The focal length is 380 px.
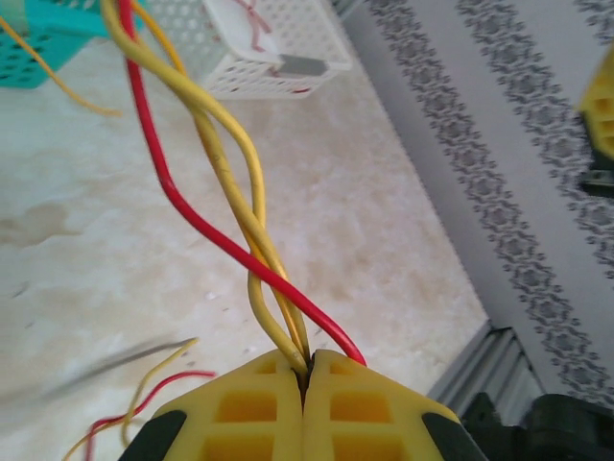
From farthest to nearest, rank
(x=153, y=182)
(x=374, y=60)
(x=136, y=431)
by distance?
(x=374, y=60), (x=153, y=182), (x=136, y=431)

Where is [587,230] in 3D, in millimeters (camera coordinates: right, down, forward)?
(455, -6, 591)

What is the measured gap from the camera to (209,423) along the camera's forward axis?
61 millimetres

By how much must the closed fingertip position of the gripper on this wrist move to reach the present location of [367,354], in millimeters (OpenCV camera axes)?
(71, 94, 307)

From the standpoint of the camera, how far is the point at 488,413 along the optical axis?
0.50m

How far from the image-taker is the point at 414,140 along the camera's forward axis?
745mm

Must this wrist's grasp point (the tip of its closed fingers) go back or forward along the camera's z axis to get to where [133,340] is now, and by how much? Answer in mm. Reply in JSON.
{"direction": "forward", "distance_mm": 158}

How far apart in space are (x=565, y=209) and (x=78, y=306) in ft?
2.25

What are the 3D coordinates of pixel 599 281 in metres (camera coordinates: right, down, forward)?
(0.474, 0.076, 0.592)

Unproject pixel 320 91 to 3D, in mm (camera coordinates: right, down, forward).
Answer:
(30, -212, 564)

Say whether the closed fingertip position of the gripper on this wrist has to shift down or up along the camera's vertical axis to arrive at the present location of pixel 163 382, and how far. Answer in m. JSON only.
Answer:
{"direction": "down", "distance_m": 0.066}

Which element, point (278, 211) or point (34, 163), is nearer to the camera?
point (34, 163)

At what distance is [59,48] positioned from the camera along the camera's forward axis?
0.23m

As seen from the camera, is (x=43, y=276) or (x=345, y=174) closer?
(x=43, y=276)

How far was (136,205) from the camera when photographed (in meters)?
0.29

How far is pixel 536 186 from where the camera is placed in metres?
0.63

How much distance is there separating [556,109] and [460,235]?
259 mm

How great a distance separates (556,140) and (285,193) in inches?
18.72

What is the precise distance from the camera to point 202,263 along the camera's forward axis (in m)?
0.31

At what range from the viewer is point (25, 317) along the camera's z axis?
21.8cm

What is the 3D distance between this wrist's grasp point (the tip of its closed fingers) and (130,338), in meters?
0.20

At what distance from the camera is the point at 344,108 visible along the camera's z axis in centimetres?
59.5

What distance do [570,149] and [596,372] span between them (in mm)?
367

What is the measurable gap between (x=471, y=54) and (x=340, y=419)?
742 millimetres

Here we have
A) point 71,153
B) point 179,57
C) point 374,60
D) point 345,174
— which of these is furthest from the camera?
point 374,60

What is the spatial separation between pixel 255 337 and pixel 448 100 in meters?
0.59

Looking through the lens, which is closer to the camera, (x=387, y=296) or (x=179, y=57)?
(x=179, y=57)
